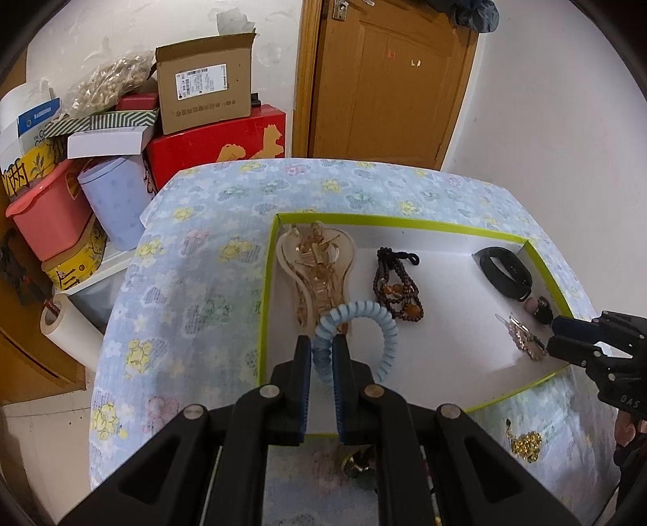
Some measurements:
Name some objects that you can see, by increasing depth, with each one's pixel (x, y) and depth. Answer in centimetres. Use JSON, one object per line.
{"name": "white box with green rim", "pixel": [461, 353], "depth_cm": 15.5}
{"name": "brown beaded bracelet", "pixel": [402, 301], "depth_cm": 17.0}
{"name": "black wristband", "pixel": [517, 286], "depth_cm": 18.2}
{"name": "red box", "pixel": [261, 134], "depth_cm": 60.5}

